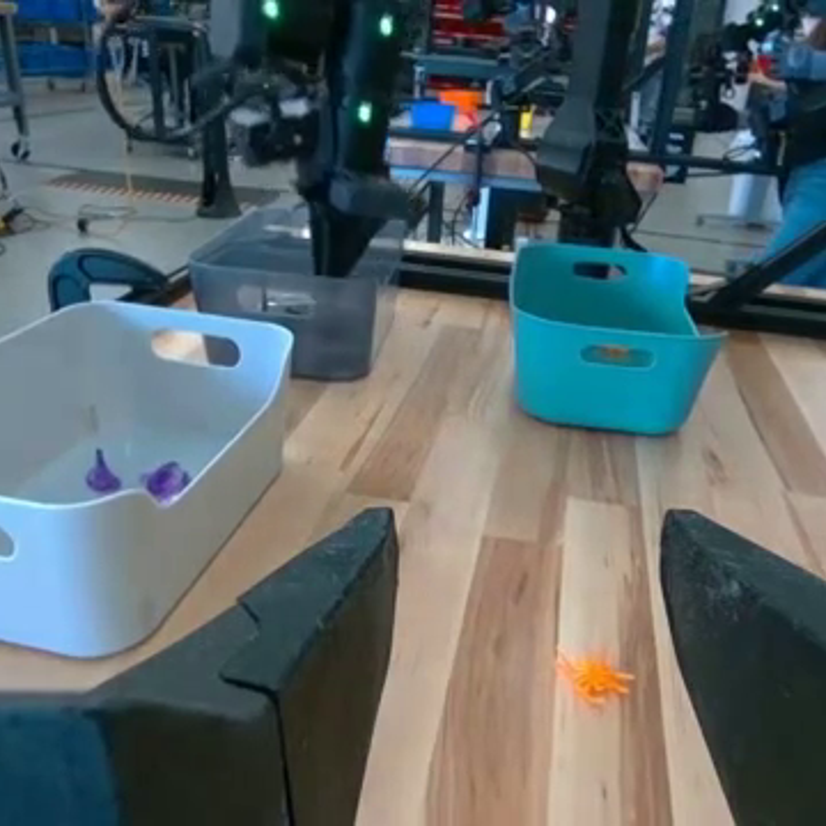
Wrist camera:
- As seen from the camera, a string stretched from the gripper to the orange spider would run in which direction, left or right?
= right
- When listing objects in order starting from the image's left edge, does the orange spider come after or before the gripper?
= after
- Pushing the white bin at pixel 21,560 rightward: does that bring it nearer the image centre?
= yes
